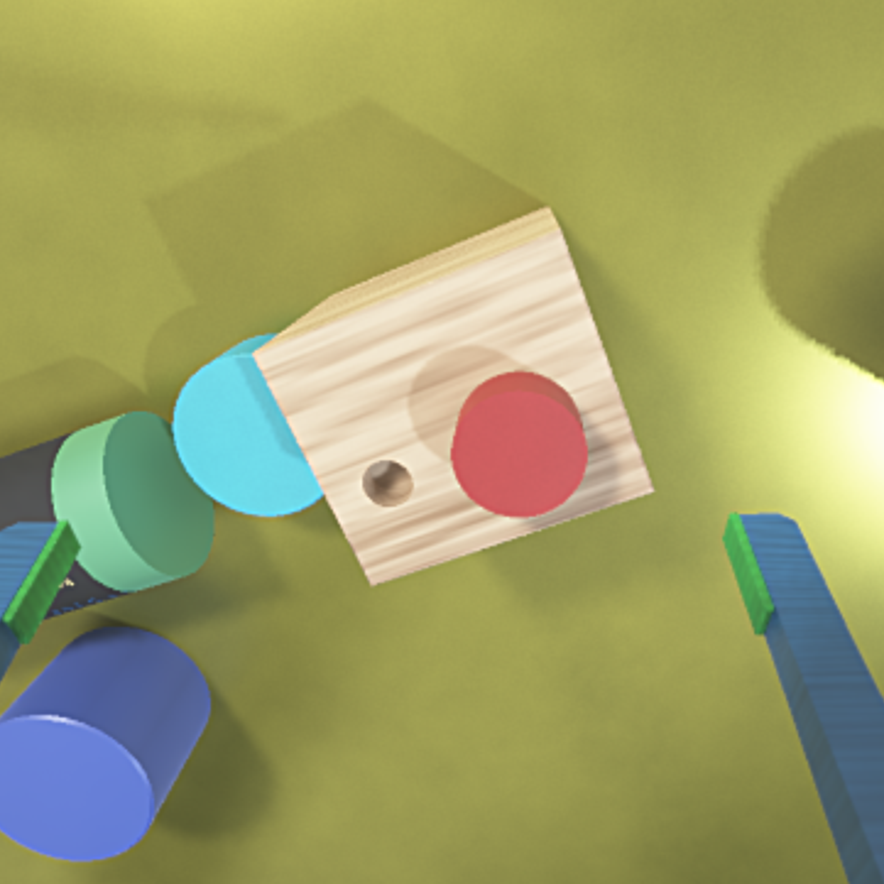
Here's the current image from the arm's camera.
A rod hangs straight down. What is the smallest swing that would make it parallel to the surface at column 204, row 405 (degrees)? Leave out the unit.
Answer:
90
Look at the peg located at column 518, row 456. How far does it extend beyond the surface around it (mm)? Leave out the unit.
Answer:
13
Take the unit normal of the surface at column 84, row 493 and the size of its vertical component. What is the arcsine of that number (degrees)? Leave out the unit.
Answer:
60
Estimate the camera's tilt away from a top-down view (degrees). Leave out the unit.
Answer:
22
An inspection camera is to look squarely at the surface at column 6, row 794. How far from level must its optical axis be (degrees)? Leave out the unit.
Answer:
90
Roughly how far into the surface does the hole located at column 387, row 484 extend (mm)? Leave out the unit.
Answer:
8
